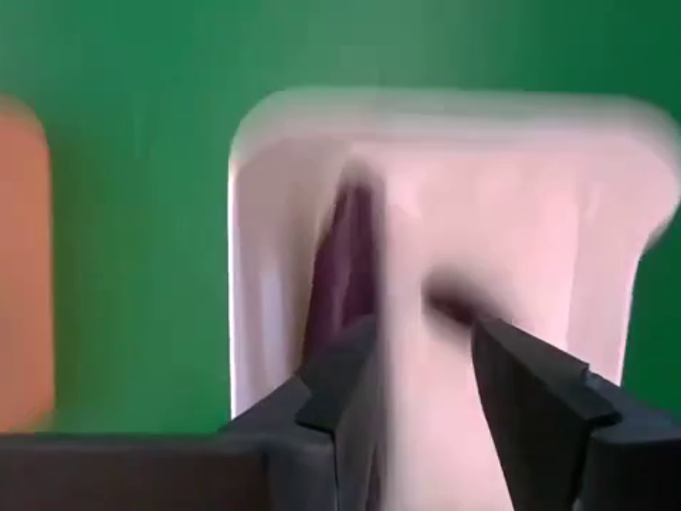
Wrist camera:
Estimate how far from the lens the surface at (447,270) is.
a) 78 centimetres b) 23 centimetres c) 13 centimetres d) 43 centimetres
b
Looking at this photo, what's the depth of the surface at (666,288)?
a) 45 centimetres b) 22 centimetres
b
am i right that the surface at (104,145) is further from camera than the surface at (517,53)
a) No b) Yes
b
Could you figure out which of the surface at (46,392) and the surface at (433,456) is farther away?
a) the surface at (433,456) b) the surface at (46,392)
b
